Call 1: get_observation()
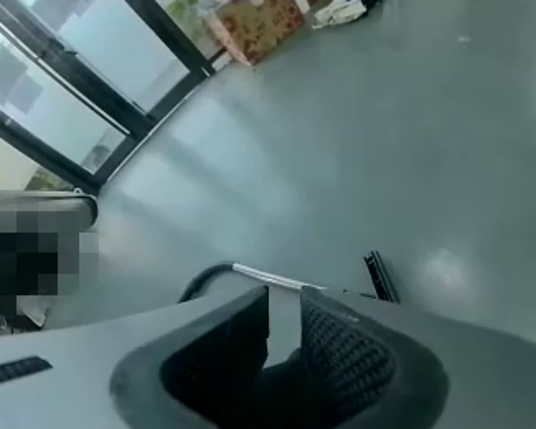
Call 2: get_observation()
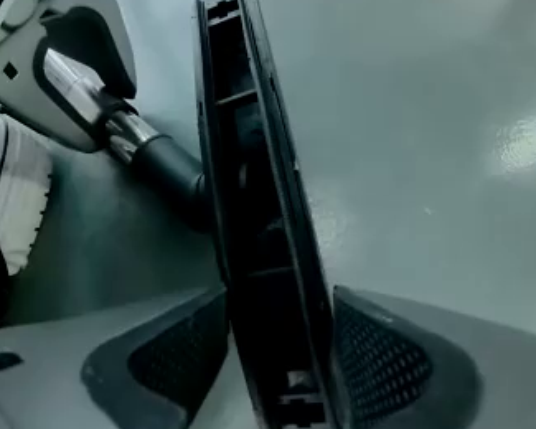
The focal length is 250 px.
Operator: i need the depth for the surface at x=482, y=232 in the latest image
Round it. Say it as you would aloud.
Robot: Seven inches
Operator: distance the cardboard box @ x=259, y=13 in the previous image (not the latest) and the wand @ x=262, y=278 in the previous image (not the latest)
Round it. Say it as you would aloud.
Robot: Sixty-seven inches
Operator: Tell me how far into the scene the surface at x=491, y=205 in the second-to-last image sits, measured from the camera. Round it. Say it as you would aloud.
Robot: Twenty-two inches
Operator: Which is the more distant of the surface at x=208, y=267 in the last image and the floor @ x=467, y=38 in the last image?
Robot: The floor @ x=467, y=38 in the last image
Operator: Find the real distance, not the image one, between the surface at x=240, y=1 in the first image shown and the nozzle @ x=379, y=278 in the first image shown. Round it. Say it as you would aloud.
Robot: Seventy inches
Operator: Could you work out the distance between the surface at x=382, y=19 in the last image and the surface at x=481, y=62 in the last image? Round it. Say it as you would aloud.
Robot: Five inches
